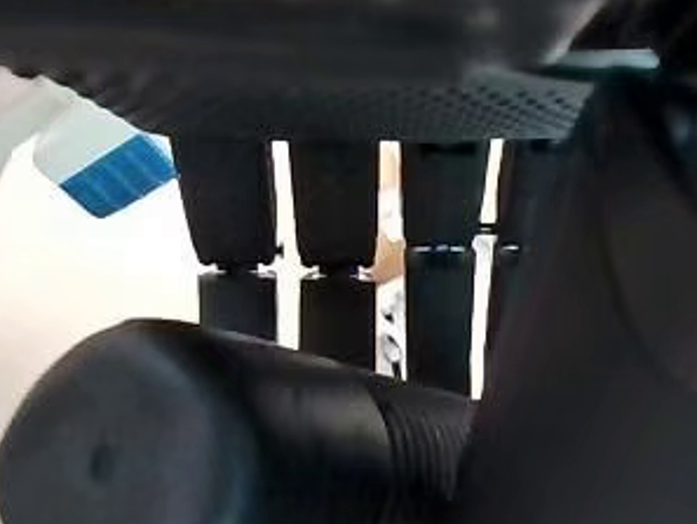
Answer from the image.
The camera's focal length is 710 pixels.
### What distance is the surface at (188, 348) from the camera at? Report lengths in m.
0.070 m

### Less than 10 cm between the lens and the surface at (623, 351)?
yes

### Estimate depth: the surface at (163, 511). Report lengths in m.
0.059 m

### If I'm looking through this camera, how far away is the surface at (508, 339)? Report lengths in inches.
2.9 in

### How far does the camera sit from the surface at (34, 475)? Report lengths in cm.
7.1 cm

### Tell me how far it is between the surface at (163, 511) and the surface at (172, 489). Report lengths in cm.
0.2 cm

